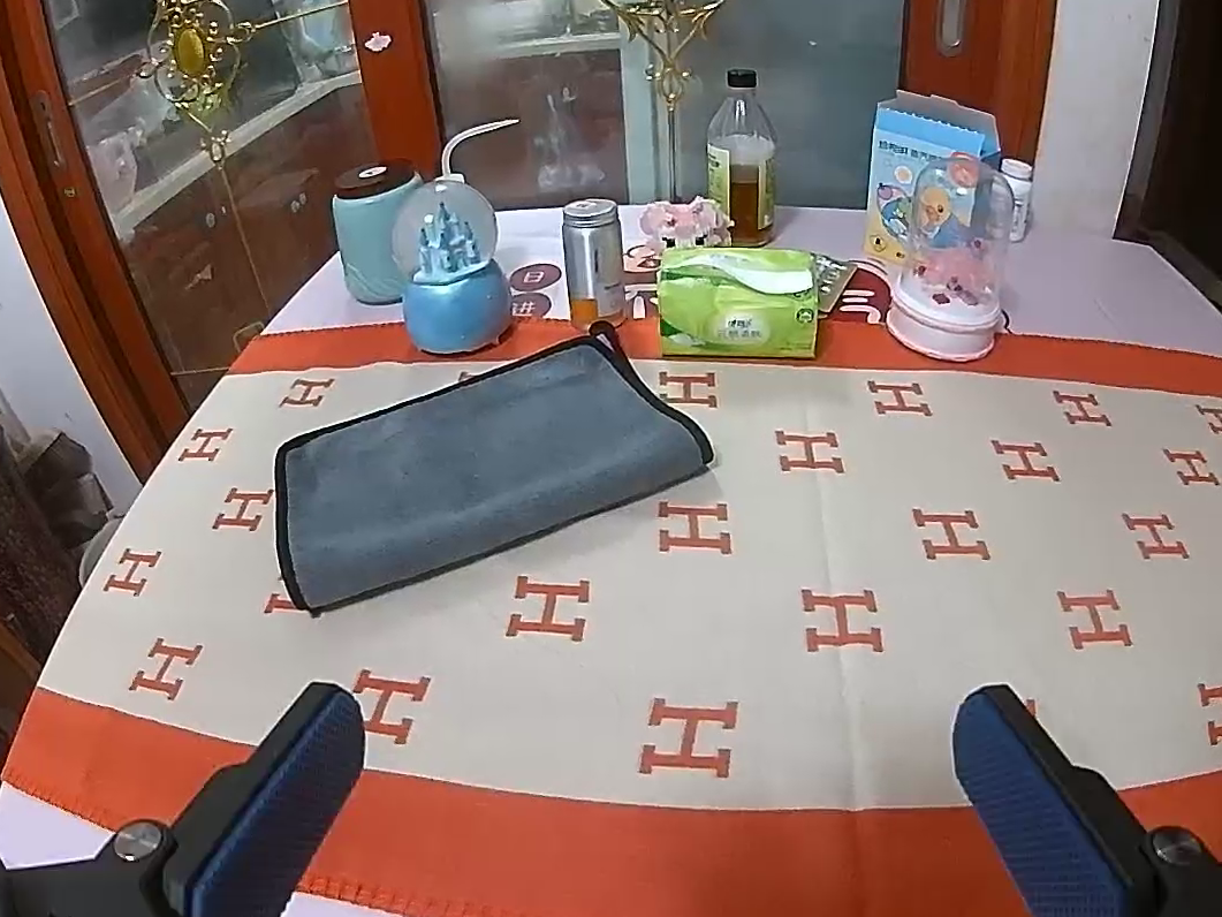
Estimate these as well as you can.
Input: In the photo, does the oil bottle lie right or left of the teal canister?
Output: right
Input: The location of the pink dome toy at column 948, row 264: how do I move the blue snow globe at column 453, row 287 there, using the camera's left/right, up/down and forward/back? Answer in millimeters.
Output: right: 429; up: 19; back: 30
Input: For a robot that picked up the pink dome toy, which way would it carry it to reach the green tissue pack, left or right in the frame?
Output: left
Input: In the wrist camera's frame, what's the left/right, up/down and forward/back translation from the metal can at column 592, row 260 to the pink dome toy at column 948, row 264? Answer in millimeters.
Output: right: 308; down: 7; back: 47
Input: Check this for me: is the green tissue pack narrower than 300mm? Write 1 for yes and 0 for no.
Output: 1
